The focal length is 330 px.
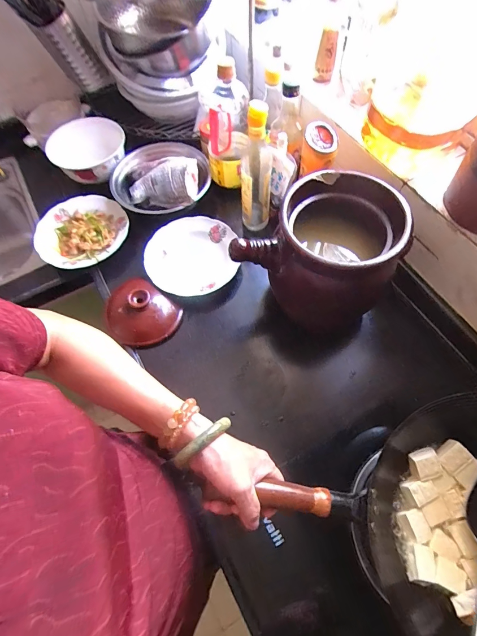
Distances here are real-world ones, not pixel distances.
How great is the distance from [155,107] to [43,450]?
2.858 ft

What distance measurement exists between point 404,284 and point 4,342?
2.097 feet

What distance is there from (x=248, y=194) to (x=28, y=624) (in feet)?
2.088

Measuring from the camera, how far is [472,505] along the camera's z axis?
0.441 meters

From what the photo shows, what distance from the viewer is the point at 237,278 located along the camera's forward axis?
67.7 centimetres

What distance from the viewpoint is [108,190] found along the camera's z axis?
30.23 inches

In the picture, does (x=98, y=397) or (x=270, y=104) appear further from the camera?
(x=270, y=104)

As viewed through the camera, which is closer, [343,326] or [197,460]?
[197,460]

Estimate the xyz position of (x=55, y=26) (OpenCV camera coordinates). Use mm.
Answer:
(-408, -651, 733)

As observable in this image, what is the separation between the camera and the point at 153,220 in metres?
0.722

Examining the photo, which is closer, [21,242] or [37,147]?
[37,147]

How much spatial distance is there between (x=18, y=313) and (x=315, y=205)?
1.505 ft

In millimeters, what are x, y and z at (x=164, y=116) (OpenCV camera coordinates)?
(-189, -515, 837)

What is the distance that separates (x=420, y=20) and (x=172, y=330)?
0.666m

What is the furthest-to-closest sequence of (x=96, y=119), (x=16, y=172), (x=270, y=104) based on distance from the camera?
(x=16, y=172) → (x=96, y=119) → (x=270, y=104)

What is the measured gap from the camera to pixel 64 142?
2.847 ft

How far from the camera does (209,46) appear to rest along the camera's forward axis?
708 mm

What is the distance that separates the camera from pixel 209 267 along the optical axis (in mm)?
674

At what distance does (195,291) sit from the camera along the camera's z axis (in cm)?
65.6

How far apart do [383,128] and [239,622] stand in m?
1.487

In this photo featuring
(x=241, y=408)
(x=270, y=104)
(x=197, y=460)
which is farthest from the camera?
(x=270, y=104)

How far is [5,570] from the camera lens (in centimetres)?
16.5

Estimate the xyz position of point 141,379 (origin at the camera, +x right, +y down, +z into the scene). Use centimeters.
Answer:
(-11.9, 7.6, 40.2)
